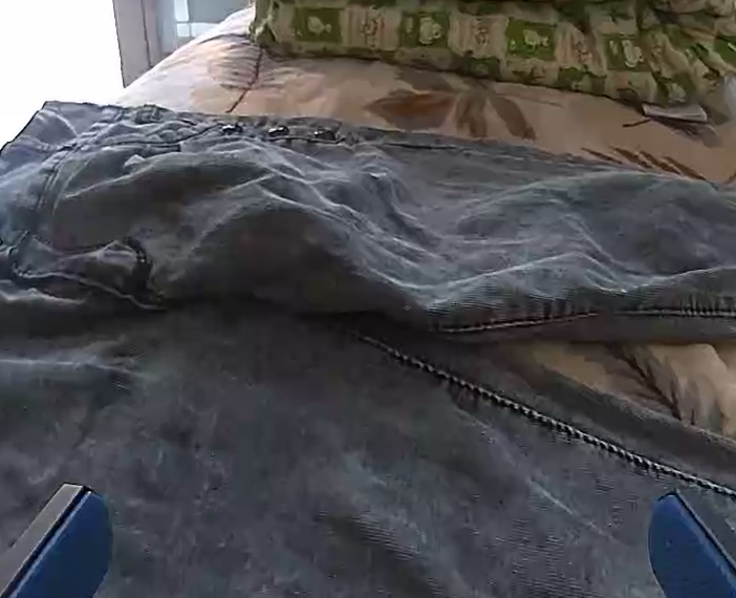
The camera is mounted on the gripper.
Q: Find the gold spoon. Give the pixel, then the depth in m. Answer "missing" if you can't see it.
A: missing
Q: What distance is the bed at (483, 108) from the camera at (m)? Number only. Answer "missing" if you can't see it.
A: 0.525
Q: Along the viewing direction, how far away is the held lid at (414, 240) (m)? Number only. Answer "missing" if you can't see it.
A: missing
